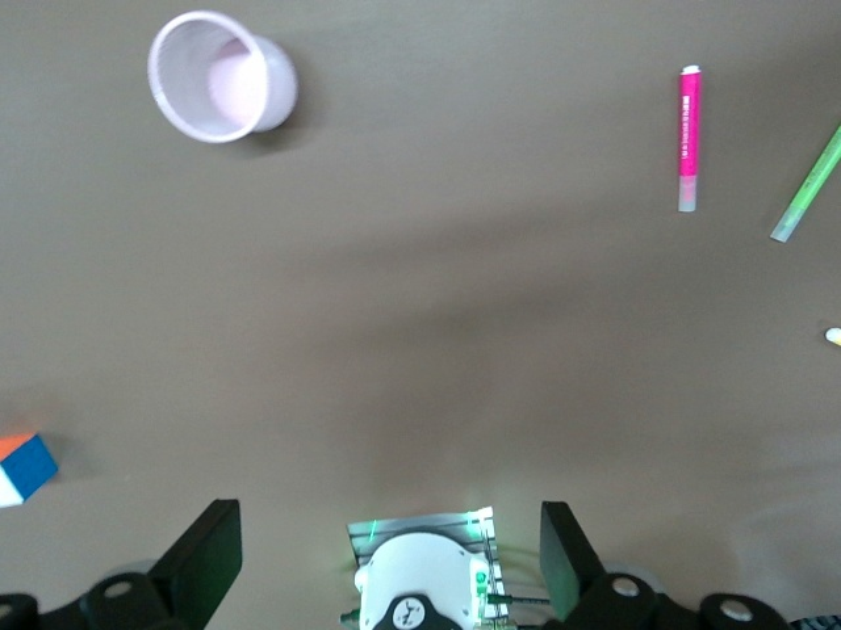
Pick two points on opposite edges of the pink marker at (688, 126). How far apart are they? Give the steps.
Physical size ≈ 13.3 cm
Edge pixels: (686, 212), (691, 66)
Size in the image = √((691 − 686)² + (212 − 66)²) = 146 px
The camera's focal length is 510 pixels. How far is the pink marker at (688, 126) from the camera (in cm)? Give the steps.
Depth = focal length × physical size ÷ size in the image = 510 × 13.3 ÷ 146 = 46.5 cm
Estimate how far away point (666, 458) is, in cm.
63.3
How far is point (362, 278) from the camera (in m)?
0.55
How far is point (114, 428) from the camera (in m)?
0.63
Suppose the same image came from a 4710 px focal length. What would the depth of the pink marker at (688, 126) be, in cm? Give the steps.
Depth = focal length × physical size ÷ size in the image = 4710 × 13.3 ÷ 146 = 429.1 cm
